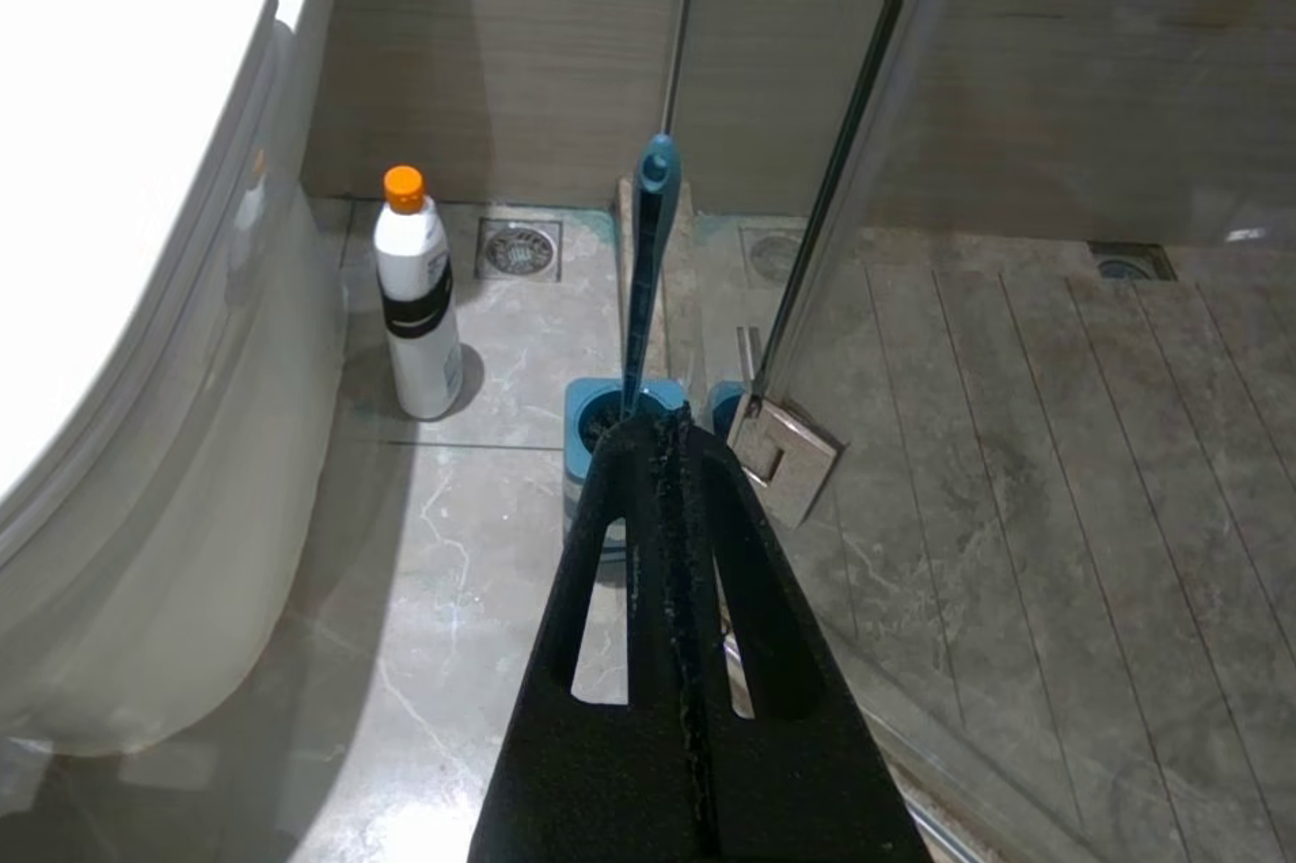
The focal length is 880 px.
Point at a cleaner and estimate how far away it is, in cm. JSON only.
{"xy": [411, 246], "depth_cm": 66.4}
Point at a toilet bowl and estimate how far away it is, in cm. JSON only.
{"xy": [19, 405], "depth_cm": 34.1}
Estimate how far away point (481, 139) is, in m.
0.893
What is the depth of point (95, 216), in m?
0.390
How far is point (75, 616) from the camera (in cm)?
41.6
